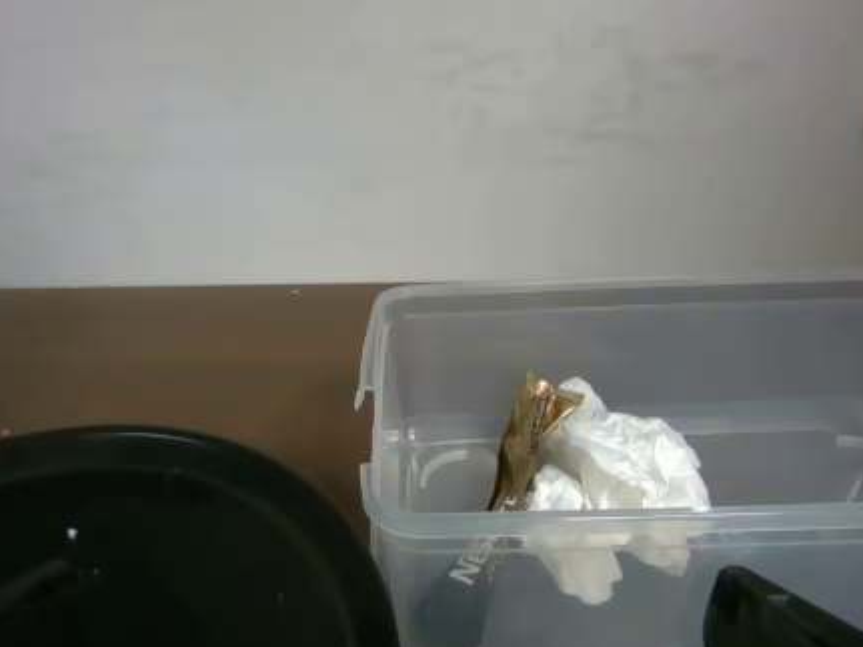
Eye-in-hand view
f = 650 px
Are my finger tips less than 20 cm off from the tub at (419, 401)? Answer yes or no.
no

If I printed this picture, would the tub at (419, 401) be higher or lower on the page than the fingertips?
higher

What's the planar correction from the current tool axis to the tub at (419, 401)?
1.4 cm to the right, 11.0 cm down

